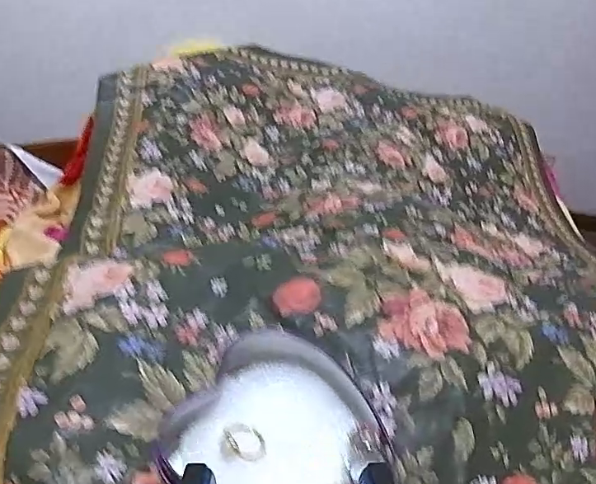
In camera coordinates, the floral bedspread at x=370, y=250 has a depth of 34.3cm.
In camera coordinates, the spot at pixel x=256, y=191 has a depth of 59.5cm.
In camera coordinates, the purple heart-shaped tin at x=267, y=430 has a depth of 21.0cm.
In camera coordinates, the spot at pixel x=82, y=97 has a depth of 139.0cm.
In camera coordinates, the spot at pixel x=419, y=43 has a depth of 146.8cm.
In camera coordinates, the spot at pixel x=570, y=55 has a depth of 152.1cm.
